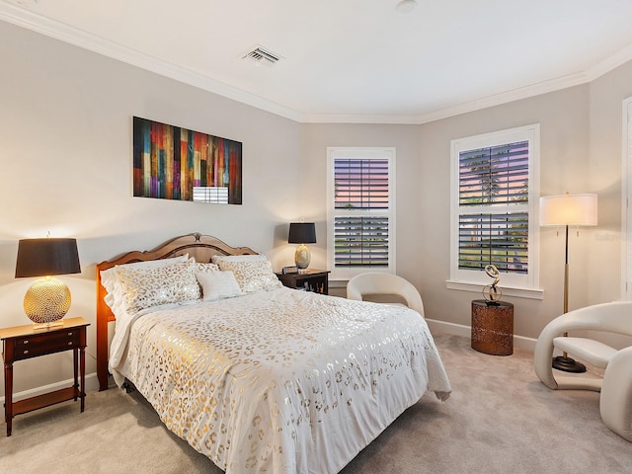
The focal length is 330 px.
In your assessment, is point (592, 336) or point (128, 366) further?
point (592, 336)

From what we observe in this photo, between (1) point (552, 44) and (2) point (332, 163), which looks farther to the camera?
(2) point (332, 163)

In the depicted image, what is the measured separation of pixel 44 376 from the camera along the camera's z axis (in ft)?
8.50

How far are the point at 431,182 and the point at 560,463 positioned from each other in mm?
3333

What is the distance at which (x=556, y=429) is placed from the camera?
218 centimetres

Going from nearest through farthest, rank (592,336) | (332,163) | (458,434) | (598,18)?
(458,434)
(598,18)
(592,336)
(332,163)

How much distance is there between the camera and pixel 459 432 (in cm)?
215

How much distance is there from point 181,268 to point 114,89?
1675 mm

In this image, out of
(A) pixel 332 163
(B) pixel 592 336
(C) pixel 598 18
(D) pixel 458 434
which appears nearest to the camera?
(D) pixel 458 434

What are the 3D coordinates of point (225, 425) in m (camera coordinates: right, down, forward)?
(-0.43, 0.89, 1.56)

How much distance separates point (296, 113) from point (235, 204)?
1.58 m

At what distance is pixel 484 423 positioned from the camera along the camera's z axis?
2.25 metres

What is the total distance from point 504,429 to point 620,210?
2376 millimetres

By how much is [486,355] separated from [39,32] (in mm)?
4939

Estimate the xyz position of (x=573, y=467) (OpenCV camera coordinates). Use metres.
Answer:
(1.42, 1.27, 1.83)

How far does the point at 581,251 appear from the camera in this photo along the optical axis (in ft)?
11.2

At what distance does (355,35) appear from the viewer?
272 cm

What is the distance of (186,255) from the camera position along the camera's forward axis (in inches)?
125

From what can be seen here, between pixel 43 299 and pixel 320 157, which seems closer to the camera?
pixel 43 299

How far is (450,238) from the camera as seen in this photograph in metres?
4.32

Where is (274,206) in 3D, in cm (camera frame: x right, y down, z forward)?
(-54, -39, 426)

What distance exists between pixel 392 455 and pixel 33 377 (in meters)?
2.69

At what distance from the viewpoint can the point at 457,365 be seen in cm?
324
